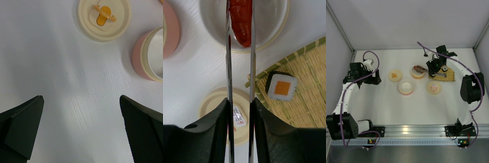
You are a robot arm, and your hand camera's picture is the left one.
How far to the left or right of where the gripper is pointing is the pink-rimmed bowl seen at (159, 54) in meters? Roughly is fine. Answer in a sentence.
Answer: Relative to the jaws, the side-to-side position of the pink-rimmed bowl seen at (159, 54) is 0.18 meters to the right.
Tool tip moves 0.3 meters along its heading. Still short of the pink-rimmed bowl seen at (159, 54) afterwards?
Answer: no
